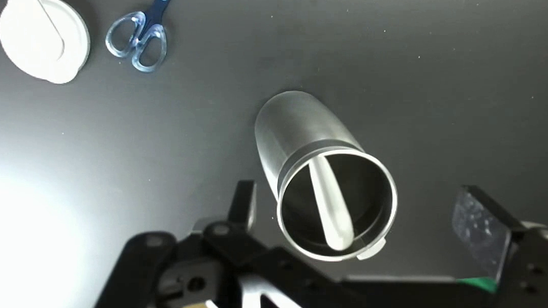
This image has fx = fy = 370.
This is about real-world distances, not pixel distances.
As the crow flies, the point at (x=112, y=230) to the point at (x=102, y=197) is 4.7 cm.
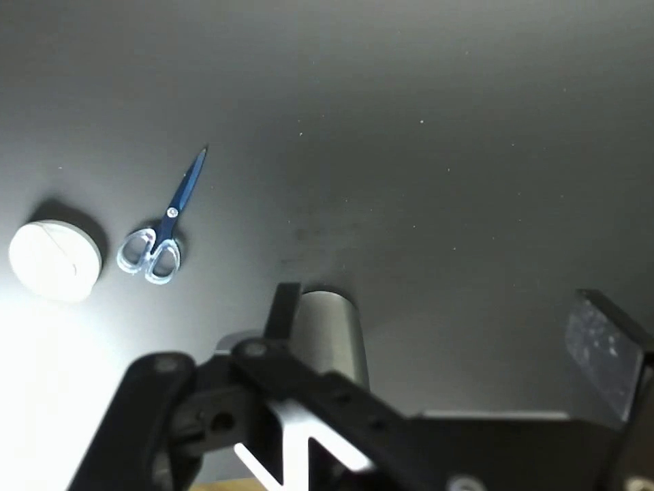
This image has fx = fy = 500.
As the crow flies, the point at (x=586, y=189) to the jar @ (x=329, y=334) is 32.4 cm.
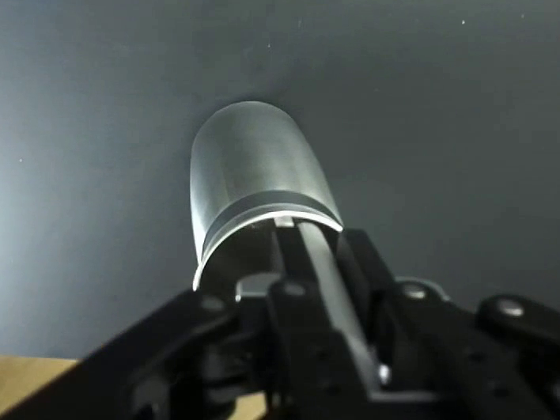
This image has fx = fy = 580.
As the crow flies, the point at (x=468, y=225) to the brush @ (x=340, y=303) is 41.9 cm.
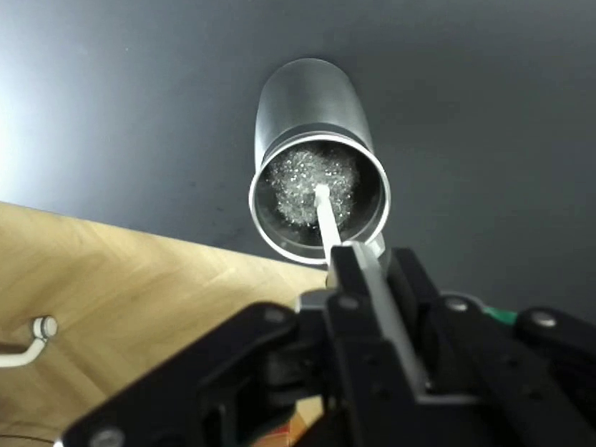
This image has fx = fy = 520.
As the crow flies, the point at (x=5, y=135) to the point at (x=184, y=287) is 101.2 cm.
